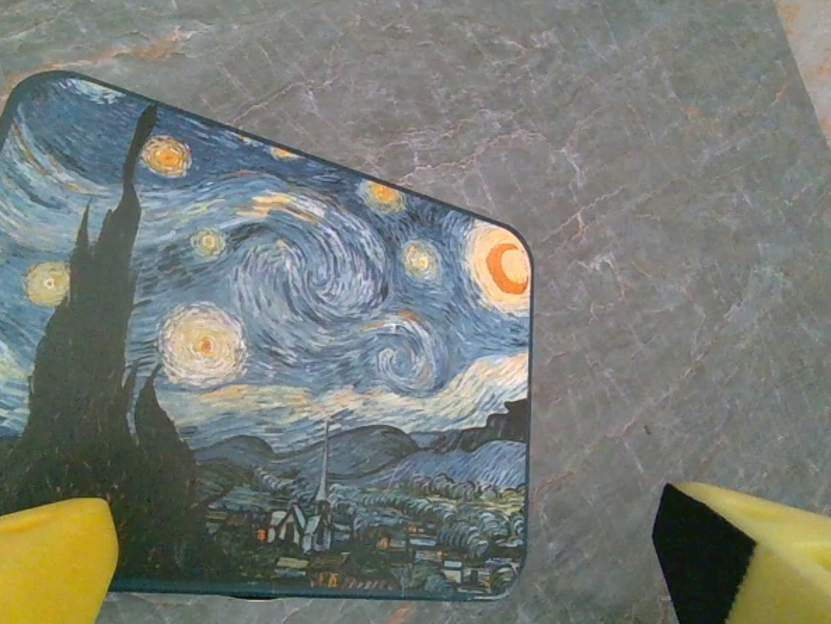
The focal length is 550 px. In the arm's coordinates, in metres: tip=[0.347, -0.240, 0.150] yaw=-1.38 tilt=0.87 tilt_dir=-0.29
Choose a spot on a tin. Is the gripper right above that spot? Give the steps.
Tin: at (285, 321)
Going straight down, the gripper lands at: (273, 499)
Error right in the image ≈ 0.000 m
Error up in the image ≈ 0.049 m
Image right, in the arm's axes = (cos(yaw), sin(yaw)) = (cos(-1.38), sin(-1.38)) = (0.190, -0.982)
Image up, in the arm's axes = (-sin(yaw), cos(yaw)) = (0.982, 0.190)
Move = error right × image right + error up × image up = 0.000 × (0.190, -0.982) + 0.049 × (0.982, 0.190) = (0.048, 0.009) m
Goal = tip + move = (0.347, -0.240) + (0.048, 0.009) = (0.395, -0.231) m
Distance to move = √(0.048² + 0.009²) = 0.049 m
Lined up (within 0.02 m)? 0.049 ≥ 0.02, so no
